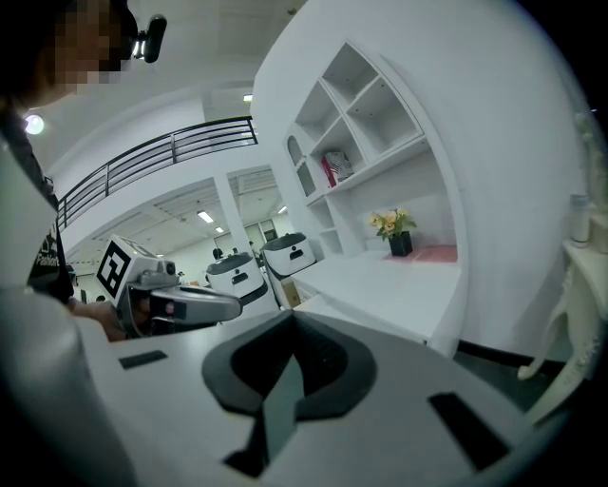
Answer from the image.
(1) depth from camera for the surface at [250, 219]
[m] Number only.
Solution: 3.90
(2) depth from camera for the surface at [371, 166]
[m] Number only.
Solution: 0.61
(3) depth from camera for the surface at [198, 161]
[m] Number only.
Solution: 1.90
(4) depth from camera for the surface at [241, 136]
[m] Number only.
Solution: 2.35
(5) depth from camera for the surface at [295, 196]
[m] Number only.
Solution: 1.91
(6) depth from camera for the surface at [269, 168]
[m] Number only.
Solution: 2.49
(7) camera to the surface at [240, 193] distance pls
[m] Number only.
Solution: 3.34
